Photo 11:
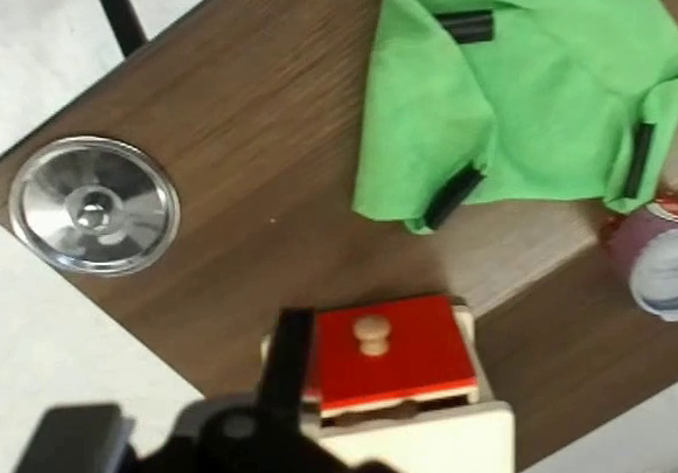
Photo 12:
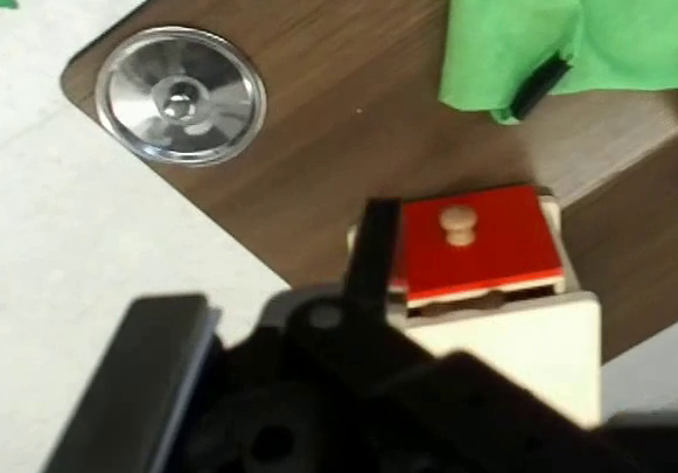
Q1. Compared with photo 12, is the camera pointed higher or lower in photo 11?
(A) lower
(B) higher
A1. B

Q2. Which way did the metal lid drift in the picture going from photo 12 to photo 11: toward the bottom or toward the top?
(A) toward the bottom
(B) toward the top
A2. A

